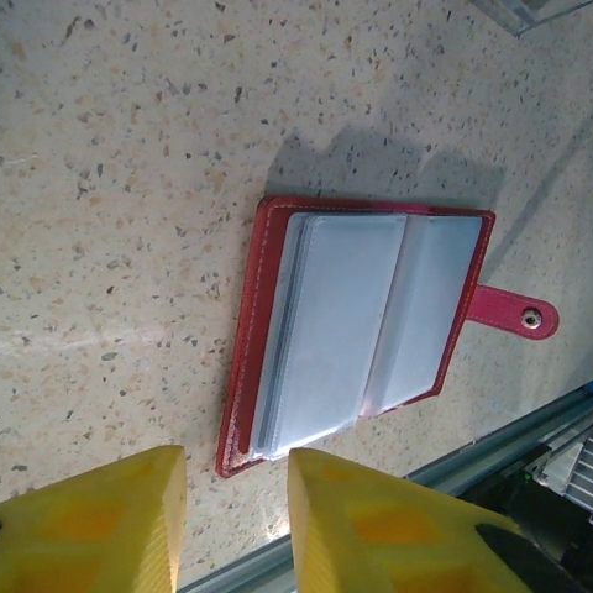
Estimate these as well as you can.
how much do we shift the wrist sideways to center the fingers on the small metal snap
right 15.4 cm

What left-right shift would put the TCP in line with the red cover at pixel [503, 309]?
right 14.4 cm

How far should the end effector advance along its axis to be level with the small metal snap?
15.4 cm

find the forward offset of the red cover from the fingertips along the gripper's pointing direction
16.3 cm

